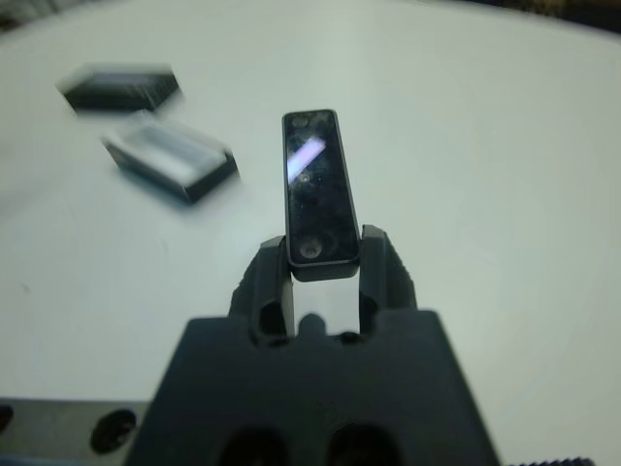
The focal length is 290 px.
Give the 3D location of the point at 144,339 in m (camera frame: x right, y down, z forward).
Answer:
(-0.096, 0.049, 0.157)

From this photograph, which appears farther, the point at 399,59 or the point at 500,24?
the point at 500,24

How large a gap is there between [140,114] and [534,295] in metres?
0.382

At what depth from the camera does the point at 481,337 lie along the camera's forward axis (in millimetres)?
150

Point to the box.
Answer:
(172, 160)

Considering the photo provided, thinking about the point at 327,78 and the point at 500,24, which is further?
the point at 500,24

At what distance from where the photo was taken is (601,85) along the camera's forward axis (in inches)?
11.94

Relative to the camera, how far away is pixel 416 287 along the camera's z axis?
170 millimetres

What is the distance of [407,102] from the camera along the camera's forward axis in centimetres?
29.5

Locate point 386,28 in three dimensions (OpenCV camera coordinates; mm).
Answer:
(98, -325, 422)

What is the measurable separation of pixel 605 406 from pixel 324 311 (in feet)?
0.458

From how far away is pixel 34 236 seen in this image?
0.676ft

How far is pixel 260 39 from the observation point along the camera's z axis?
422mm

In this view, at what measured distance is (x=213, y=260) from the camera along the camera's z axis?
0.187 metres

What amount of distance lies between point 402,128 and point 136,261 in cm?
24.4

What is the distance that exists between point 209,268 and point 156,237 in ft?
0.166

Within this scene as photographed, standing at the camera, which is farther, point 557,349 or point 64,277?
point 64,277

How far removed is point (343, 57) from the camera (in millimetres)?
368
